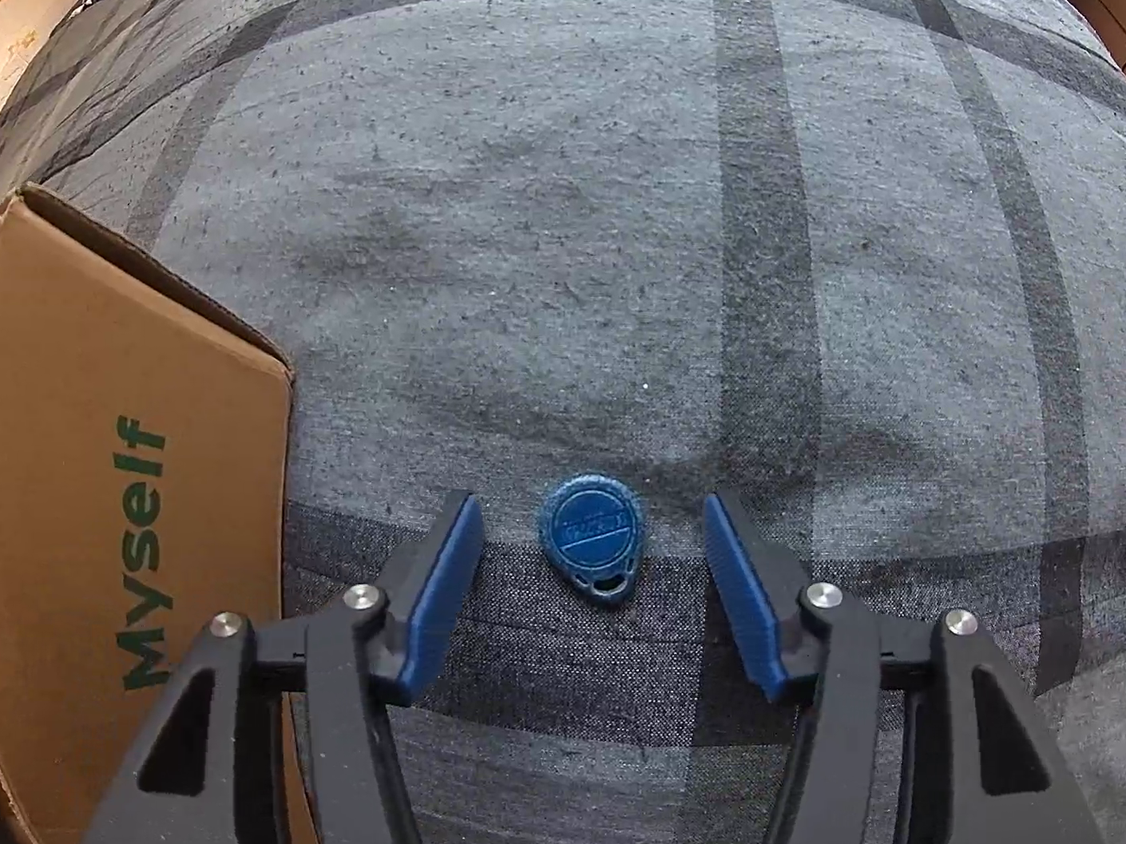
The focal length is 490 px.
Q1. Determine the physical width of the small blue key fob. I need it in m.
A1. 0.027

